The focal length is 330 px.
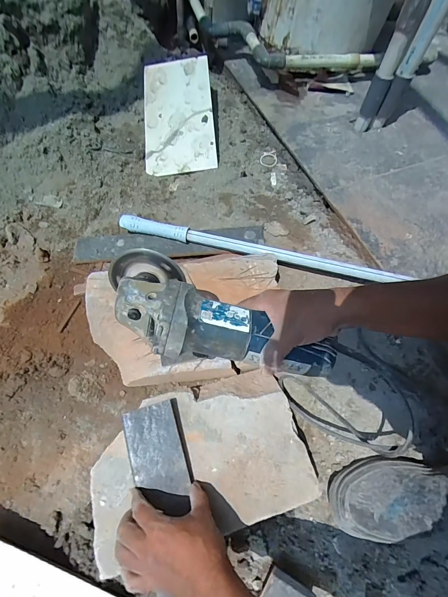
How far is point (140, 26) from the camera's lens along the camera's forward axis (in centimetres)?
86.5

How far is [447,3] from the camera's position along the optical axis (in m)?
0.60

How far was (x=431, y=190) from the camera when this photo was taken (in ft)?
2.40

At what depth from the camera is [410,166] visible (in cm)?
76.5

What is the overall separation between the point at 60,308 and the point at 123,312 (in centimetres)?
36.9

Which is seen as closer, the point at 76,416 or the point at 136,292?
the point at 136,292

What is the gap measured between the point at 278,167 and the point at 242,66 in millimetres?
395

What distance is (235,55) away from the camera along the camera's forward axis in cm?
102.1

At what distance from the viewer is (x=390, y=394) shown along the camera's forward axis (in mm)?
559

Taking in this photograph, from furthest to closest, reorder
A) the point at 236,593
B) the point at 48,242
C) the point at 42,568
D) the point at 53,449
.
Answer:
the point at 48,242 → the point at 53,449 → the point at 42,568 → the point at 236,593

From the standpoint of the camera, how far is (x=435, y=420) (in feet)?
1.76

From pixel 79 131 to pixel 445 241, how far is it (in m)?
0.85

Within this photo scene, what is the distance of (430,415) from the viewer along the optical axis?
0.54m

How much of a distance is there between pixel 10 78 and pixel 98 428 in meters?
0.77

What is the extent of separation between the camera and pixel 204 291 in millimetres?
575

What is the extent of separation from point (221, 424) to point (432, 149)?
817 mm

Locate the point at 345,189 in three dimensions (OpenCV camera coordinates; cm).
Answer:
(27.1, -24.2, 72.4)

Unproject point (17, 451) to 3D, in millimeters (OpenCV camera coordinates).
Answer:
(-345, 255, 545)

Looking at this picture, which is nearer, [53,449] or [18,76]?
[53,449]

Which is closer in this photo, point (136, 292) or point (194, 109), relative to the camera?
point (136, 292)

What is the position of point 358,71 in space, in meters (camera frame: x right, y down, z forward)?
(0.383, -0.646, 0.928)

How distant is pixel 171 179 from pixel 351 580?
79.9 cm

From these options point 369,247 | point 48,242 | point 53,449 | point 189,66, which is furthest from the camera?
point 189,66
